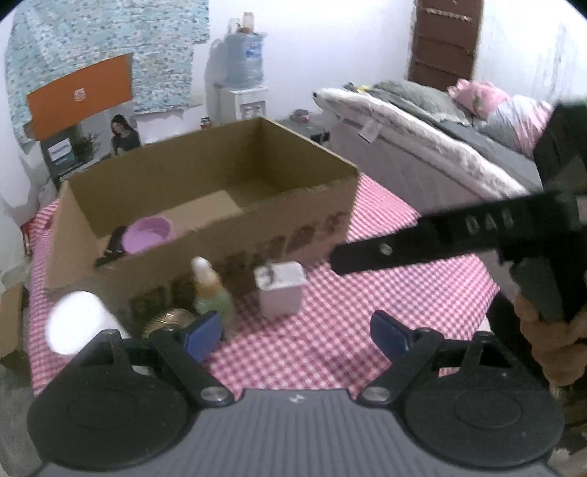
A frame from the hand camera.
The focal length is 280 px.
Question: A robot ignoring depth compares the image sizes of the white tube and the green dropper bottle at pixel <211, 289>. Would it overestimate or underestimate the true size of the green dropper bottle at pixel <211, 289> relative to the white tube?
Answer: Underestimate.

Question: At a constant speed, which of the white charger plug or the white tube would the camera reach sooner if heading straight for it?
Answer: The white tube.

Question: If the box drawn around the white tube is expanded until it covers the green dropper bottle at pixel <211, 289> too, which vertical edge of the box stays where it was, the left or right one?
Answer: Left.

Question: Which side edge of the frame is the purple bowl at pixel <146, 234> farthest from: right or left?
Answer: Right.

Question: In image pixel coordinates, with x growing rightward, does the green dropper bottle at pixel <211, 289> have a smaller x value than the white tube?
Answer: No.

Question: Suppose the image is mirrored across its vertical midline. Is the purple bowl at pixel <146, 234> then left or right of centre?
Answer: Right.

